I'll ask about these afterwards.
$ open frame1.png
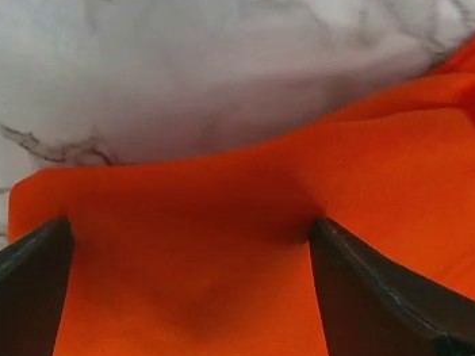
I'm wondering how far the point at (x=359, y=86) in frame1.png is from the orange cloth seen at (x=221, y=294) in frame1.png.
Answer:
84mm
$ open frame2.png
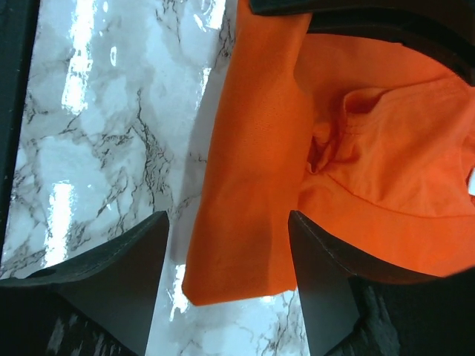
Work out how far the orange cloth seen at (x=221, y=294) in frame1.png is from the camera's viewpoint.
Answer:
158mm
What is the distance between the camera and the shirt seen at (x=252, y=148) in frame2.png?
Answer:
151mm
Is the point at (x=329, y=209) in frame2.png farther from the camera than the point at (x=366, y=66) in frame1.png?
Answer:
yes
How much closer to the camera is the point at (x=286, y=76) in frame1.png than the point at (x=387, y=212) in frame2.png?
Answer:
68mm
